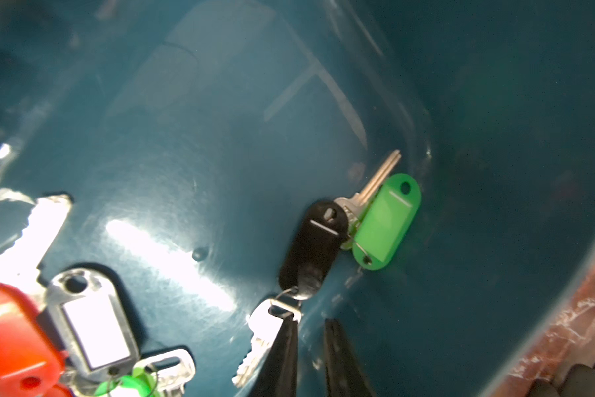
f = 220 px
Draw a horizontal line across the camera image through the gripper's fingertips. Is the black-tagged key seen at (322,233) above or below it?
Above.

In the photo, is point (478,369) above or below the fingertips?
Below.

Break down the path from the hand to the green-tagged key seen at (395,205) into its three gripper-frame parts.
1.6in to the right, then 1.4in up, then 1.4in forward.

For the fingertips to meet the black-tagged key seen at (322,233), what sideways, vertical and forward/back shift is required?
0.2in to the right, then 1.1in up, then 1.0in forward.

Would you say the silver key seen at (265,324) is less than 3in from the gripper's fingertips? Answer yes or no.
Yes.

